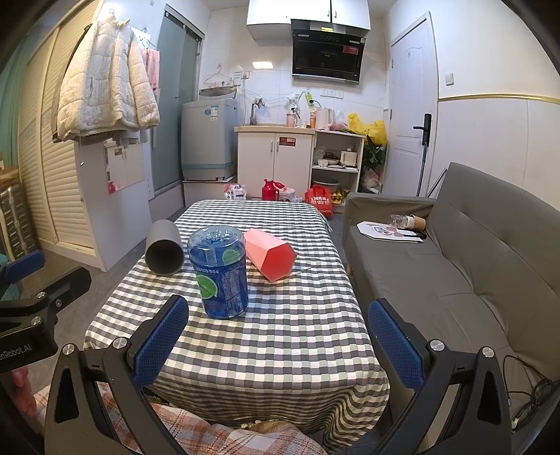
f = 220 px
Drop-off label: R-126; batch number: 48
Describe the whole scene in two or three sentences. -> A table with a black and white checked cloth stands in the middle of a room, holding a blue item with green spots, a pink faceted item and a dark rounded item lying on its side. A grey sofa runs along the right, and a pale quilted jacket hangs on the left. At the back are cabinets, a counter with various household items and a white door, and black and blue gripper fingers show in the foreground.
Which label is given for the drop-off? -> The drop-off label is R-126.
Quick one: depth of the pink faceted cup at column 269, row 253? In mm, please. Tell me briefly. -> I'd estimate 323 mm.
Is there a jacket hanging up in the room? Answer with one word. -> Yes
